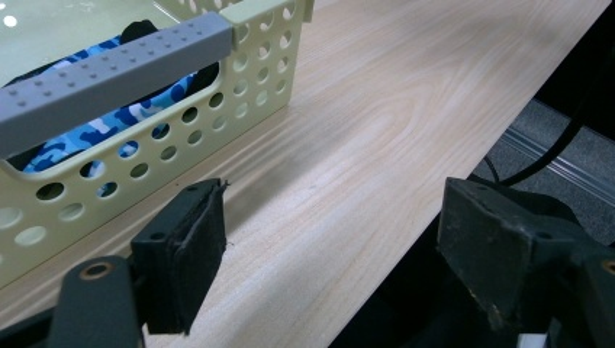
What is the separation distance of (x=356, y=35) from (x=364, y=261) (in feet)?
0.663

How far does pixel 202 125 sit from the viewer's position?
15.3 cm

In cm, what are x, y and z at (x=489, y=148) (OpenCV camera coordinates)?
(12.2, -1.7, 21.1)

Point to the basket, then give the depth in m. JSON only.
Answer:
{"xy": [240, 87], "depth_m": 0.163}

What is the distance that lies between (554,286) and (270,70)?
147mm

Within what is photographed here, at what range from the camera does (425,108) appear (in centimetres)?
22.7

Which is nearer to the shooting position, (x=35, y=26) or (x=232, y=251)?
(x=232, y=251)

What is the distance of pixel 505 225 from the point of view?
0.069 metres

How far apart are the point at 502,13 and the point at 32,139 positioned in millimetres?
414

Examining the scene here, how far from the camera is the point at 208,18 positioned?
0.110 m

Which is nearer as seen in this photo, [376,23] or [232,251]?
[232,251]

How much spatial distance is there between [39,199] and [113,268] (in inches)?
3.06

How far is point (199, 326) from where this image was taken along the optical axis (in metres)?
0.127

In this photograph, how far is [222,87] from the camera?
14.6cm

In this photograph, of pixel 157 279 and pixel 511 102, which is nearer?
pixel 157 279

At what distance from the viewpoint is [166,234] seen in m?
0.066

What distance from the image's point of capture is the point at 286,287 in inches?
5.55

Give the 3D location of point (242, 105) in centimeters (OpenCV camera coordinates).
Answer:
(-3.6, -3.9, 17.6)
